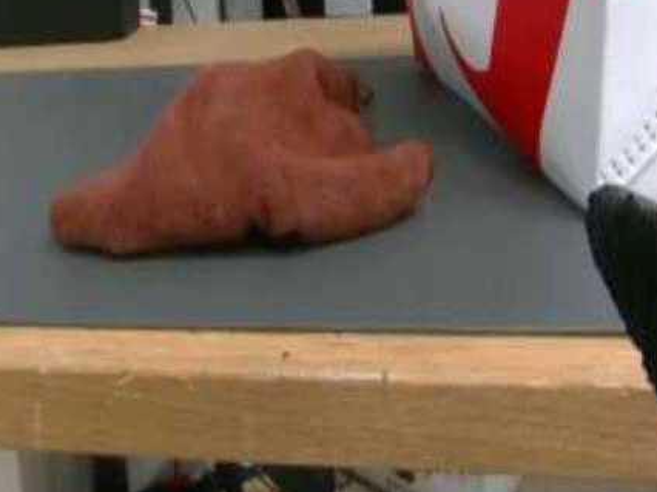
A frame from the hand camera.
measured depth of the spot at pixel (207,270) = 27 centimeters
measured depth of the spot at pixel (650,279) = 11 centimeters
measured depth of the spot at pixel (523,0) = 34 centimeters
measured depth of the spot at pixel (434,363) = 22 centimeters
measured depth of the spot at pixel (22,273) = 27 centimeters
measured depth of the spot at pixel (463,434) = 22 centimeters
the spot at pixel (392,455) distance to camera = 22 centimeters
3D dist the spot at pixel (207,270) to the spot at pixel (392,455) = 9 centimeters
